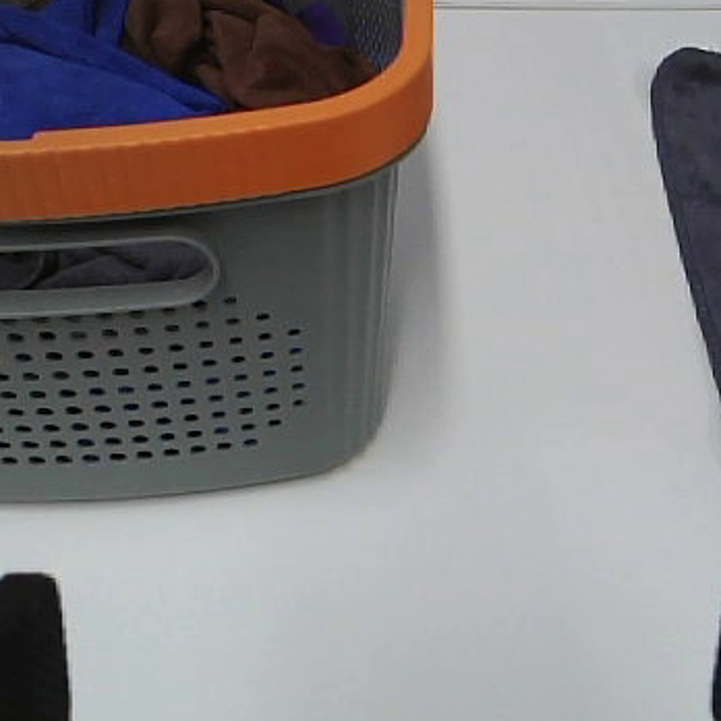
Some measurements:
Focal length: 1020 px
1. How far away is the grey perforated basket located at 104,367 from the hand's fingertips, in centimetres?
25.9 centimetres
